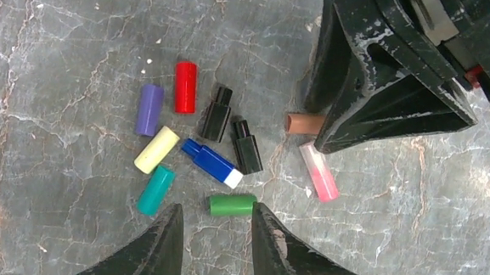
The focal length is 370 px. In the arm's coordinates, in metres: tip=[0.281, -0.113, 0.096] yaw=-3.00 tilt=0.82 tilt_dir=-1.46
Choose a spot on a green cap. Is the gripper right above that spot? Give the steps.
Green cap: pixel (234, 204)
Going straight down, the gripper lands at: (212, 186)
Error right in the picture ≈ 0.014 m
Error up in the picture ≈ -0.011 m
Picture right, in the arm's axes = (cos(yaw), sin(yaw)) = (cos(-3.00), sin(-3.00)) = (-0.990, -0.141)
Picture up, in the arm's axes = (-sin(yaw), cos(yaw)) = (0.141, -0.990)
Move = error right · picture right + error up · picture up = 0.014 · (-0.990, -0.141) + (-0.011) · (0.141, -0.990) = (-0.015, 0.009) m
Goal = tip + move = (0.281, -0.113) + (-0.015, 0.009) = (0.266, -0.104) m
Length of the move = √((-0.015)² + 0.009²) = 0.017 m
Lined up (within 0.02 m)? 0.017 < 0.02, so yes
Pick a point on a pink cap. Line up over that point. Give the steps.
Pink cap: pixel (327, 190)
Going straight down, the gripper lands at: (212, 186)
Error right in the picture ≈ 0.073 m
Error up in the picture ≈ -0.002 m
Picture right, in the arm's axes = (cos(yaw), sin(yaw)) = (cos(-3.00), sin(-3.00)) = (-0.990, -0.141)
Picture up, in the arm's axes = (-sin(yaw), cos(yaw)) = (0.141, -0.990)
Move = error right · picture right + error up · picture up = 0.073 · (-0.990, -0.141) + (-0.002) · (0.141, -0.990) = (-0.073, -0.008) m
Goal = tip + move = (0.281, -0.113) + (-0.073, -0.008) = (0.208, -0.121) m
Length of the move = √((-0.073)² + (-0.008)²) = 0.073 m
Lined up already (within 0.02 m)? 0.073 ≥ 0.02, so no
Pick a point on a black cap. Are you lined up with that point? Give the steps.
Black cap: pixel (244, 139)
Going straight down, the gripper lands at: (212, 186)
Error right in the picture ≈ 0.019 m
Error up in the picture ≈ 0.030 m
Picture right, in the arm's axes = (cos(yaw), sin(yaw)) = (cos(-3.00), sin(-3.00)) = (-0.990, -0.141)
Picture up, in the arm's axes = (-sin(yaw), cos(yaw)) = (0.141, -0.990)
Move = error right · picture right + error up · picture up = 0.019 · (-0.990, -0.141) + 0.030 · (0.141, -0.990) = (-0.015, -0.032) m
Goal = tip + move = (0.281, -0.113) + (-0.015, -0.032) = (0.266, -0.145) m
Length of the move = √((-0.015)² + (-0.032)²) = 0.035 m
Lined up (within 0.02 m)? 0.035 ≥ 0.02, so no
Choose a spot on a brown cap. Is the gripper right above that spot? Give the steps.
Brown cap: pixel (304, 124)
Going straight down, the gripper lands at: (212, 186)
Error right in the picture ≈ 0.057 m
Error up in the picture ≈ 0.039 m
Picture right, in the arm's axes = (cos(yaw), sin(yaw)) = (cos(-3.00), sin(-3.00)) = (-0.990, -0.141)
Picture up, in the arm's axes = (-sin(yaw), cos(yaw)) = (0.141, -0.990)
Move = error right · picture right + error up · picture up = 0.057 · (-0.990, -0.141) + 0.039 · (0.141, -0.990) = (-0.051, -0.047) m
Goal = tip + move = (0.281, -0.113) + (-0.051, -0.047) = (0.230, -0.160) m
Length of the move = √((-0.051)² + (-0.047)²) = 0.069 m
Lined up (within 0.02 m)? 0.069 ≥ 0.02, so no
